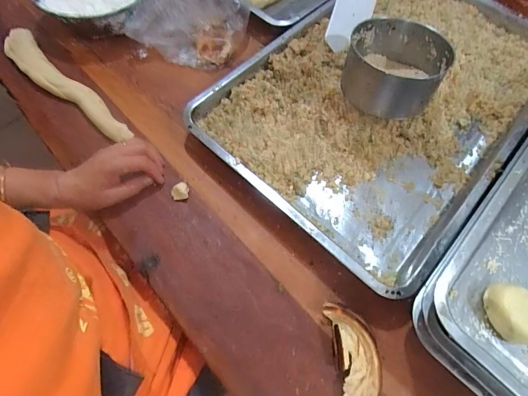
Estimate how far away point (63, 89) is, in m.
0.564
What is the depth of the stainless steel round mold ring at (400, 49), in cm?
50.2
